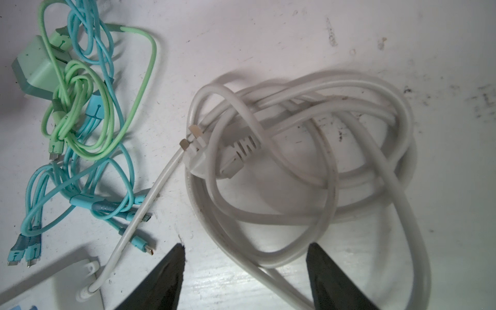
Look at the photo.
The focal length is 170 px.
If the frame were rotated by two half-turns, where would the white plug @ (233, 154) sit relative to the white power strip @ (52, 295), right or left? right
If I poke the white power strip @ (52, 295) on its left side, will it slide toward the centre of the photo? yes
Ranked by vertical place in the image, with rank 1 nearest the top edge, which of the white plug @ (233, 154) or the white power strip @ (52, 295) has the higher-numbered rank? the white power strip
